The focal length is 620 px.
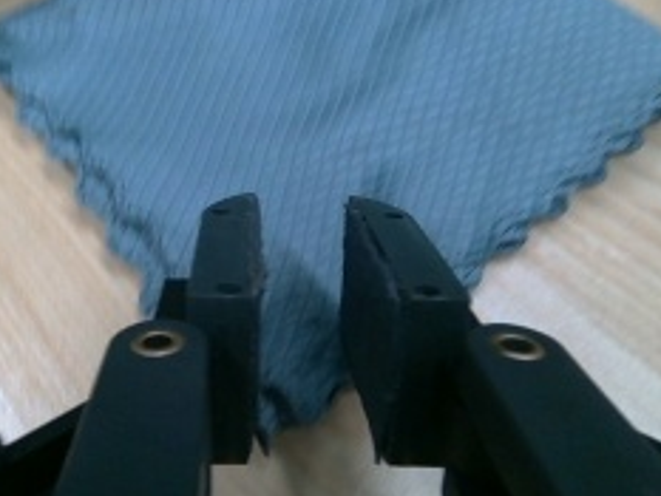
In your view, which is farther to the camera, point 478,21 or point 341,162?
point 478,21

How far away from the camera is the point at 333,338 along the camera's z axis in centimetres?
10.1

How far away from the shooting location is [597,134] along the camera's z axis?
0.141 metres

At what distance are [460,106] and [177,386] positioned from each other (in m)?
0.097

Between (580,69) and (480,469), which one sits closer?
(480,469)

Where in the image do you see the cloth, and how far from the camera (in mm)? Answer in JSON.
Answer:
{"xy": [333, 60], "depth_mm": 136}

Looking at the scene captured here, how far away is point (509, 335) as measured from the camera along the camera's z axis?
0.073 metres

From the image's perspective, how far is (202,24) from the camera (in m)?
0.143

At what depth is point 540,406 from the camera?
61 mm

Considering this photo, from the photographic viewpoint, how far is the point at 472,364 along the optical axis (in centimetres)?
6.9

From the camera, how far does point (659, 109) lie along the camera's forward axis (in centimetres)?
14.6

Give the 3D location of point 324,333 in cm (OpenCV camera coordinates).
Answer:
(-0.1, 1.4, 10.1)

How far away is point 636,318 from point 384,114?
62 mm

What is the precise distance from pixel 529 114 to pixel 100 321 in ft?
0.330

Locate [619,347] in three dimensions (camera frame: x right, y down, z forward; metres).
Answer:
(0.052, 0.018, 0.120)

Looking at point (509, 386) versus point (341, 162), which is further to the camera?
point (341, 162)

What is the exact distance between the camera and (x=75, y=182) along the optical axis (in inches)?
4.84

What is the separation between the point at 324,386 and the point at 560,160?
0.075 metres
